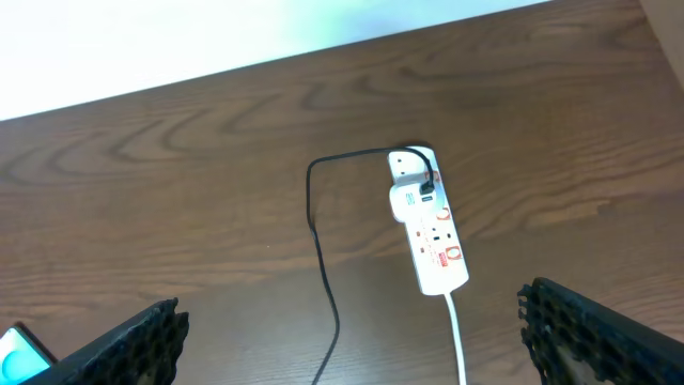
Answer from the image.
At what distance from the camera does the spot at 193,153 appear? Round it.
The camera is 22 inches from the spot at 193,153.
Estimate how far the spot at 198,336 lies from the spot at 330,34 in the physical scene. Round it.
Just about 19 inches.
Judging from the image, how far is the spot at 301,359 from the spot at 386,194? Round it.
Somewhere around 10 inches.
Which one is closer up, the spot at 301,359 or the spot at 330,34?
Pretty sure it's the spot at 301,359.
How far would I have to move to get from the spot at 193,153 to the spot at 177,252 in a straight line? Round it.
The distance is about 6 inches.
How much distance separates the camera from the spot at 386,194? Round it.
It's 20 inches away.
